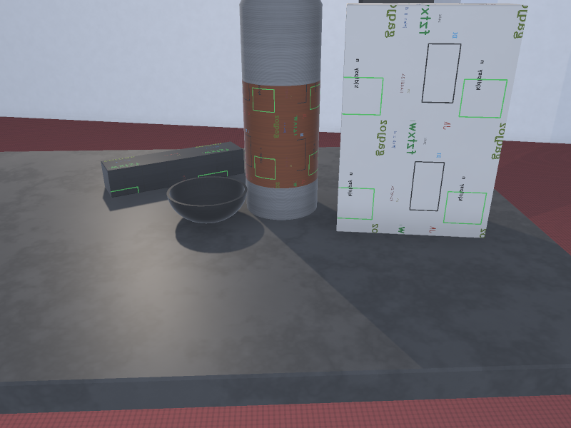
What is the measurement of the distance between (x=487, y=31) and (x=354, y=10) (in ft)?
0.40

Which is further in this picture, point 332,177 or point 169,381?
point 332,177

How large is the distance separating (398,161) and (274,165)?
0.14 metres

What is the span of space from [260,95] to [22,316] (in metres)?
0.31

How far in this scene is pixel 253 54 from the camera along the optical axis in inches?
20.19

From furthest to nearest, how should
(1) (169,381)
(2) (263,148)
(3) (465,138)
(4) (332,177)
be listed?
(4) (332,177) > (2) (263,148) > (3) (465,138) > (1) (169,381)

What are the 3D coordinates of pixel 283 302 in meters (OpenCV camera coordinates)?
(-0.002, 0.077, 0.429)

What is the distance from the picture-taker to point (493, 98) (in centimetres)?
47.5

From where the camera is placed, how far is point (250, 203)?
0.59 meters

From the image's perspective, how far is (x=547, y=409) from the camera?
1.28 metres

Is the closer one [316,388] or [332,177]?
[316,388]

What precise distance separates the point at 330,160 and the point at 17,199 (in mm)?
445

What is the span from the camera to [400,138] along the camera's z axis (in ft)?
1.65

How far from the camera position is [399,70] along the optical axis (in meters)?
0.47

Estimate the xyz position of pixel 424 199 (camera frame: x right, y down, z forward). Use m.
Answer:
(0.148, -0.016, 0.526)

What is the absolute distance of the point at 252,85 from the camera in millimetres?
528

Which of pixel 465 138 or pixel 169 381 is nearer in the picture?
pixel 169 381

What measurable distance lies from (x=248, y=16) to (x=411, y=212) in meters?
0.27

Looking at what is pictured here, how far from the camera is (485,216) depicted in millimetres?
526

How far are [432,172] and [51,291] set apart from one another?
38.7 cm

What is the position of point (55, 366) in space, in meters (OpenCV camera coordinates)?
(-0.167, 0.110, 0.358)

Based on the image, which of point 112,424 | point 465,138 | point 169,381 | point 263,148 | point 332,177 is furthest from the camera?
point 112,424

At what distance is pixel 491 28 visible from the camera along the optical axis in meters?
0.45
